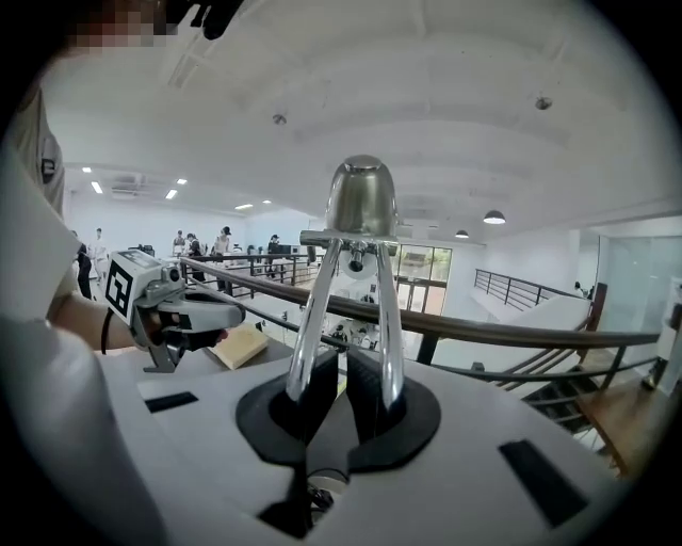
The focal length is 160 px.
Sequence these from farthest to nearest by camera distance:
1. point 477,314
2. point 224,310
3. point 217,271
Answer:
point 477,314 > point 217,271 > point 224,310

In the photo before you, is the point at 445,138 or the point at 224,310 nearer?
the point at 224,310

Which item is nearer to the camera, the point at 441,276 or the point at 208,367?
the point at 208,367

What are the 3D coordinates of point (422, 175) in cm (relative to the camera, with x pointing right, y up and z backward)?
(236.1, 282.3, -405.2)

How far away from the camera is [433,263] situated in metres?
7.970

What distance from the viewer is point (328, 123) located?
256.7 cm

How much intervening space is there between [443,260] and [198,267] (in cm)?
934.7

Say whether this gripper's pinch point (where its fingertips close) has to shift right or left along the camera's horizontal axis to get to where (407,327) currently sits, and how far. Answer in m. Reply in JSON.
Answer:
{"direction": "right", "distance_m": 0.273}

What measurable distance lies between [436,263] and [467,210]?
10.754 feet

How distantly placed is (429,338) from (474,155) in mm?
4489

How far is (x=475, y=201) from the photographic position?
4.431 metres

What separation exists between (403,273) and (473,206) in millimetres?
4897

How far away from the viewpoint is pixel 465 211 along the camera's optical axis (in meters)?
5.471

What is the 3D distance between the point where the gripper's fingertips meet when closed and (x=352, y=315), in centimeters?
61.7

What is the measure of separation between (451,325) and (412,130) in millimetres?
3804

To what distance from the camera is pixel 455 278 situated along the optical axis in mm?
7263

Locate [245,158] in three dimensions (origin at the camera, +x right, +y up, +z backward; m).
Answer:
(-1.969, 2.295, -2.586)

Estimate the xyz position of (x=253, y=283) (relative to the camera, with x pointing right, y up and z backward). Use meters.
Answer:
(-0.574, -0.078, -0.955)

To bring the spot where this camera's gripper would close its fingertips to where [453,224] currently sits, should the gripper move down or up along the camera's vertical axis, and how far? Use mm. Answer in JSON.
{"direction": "up", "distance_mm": 2204}

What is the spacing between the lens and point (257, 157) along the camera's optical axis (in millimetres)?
2746

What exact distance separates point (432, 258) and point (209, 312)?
9277mm

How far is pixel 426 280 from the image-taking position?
8205 millimetres

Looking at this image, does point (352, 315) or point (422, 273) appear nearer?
point (352, 315)

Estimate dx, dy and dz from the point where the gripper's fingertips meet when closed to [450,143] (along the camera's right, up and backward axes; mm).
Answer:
(2347, 2827, -2443)

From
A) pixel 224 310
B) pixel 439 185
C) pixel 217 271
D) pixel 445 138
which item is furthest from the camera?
pixel 439 185

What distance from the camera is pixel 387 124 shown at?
8.107 feet

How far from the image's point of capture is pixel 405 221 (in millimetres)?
6506
